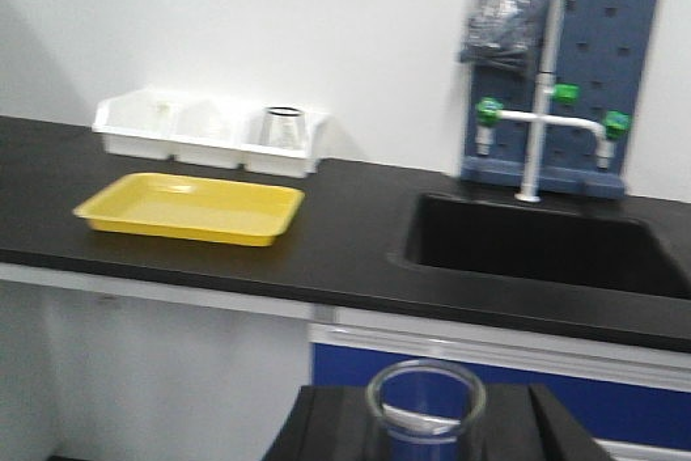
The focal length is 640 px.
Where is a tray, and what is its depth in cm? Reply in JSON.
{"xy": [185, 207], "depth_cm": 120.2}
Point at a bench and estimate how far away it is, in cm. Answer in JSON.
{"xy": [326, 248], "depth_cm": 110.2}
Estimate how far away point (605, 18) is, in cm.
145.6
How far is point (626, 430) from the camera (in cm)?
103.7
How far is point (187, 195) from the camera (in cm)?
125.0
